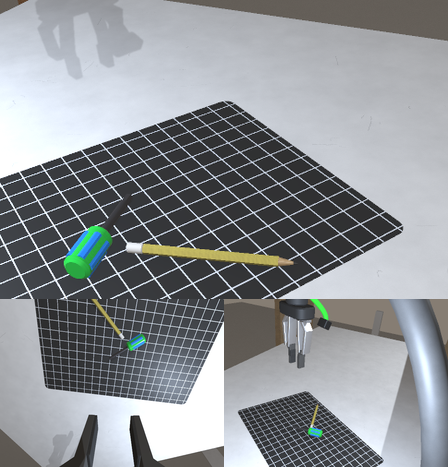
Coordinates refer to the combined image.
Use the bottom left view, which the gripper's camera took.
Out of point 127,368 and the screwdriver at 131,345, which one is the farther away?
Point 127,368.
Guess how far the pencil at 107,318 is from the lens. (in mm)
~286mm.
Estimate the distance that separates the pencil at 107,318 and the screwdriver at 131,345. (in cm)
~8.2cm.
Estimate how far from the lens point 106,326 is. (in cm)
~30.1cm.
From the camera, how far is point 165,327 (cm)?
~29.9cm.
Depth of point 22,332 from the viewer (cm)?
~31.2cm.
